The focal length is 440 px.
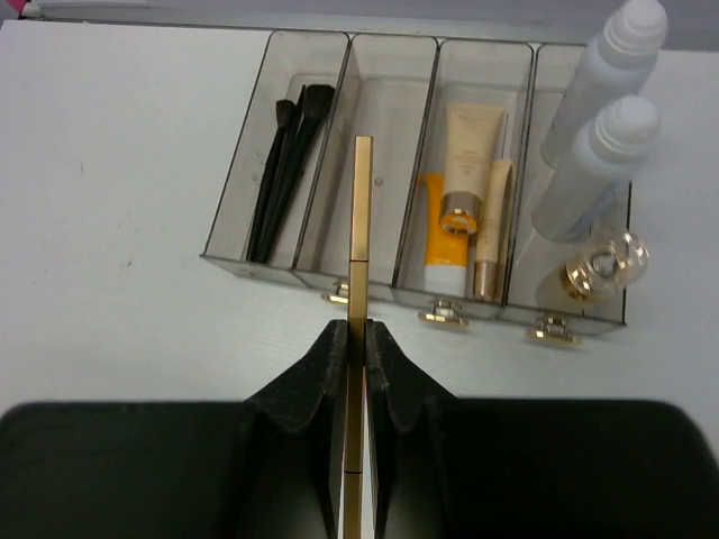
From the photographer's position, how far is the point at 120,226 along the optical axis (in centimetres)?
45.2

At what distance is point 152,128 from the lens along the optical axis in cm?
47.9

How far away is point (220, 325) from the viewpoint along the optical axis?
15.95 inches

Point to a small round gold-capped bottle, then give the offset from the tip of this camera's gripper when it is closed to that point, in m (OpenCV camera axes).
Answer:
(602, 268), offset (0.151, -0.020, 0.120)

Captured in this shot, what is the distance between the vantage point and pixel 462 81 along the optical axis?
42.7 cm

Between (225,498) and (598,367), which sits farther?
(598,367)

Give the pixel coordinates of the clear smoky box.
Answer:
[230,213]

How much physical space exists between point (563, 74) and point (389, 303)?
254 mm

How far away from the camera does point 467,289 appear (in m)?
0.366

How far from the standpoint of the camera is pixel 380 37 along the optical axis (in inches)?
15.47

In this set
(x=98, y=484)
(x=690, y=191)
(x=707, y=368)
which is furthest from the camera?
(x=690, y=191)

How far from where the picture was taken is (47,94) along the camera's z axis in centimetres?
51.8

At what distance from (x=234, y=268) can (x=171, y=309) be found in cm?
8.8

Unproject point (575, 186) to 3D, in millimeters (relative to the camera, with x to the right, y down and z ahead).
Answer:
(144, -53, 288)

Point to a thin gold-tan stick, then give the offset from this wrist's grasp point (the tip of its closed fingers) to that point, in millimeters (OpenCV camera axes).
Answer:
(363, 213), offset (2, -38, -7)

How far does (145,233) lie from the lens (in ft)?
1.458

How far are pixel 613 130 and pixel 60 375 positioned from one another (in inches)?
19.41

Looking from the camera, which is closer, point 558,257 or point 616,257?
point 616,257

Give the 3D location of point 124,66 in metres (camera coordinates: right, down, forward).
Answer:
(-0.270, -0.234, 0.510)
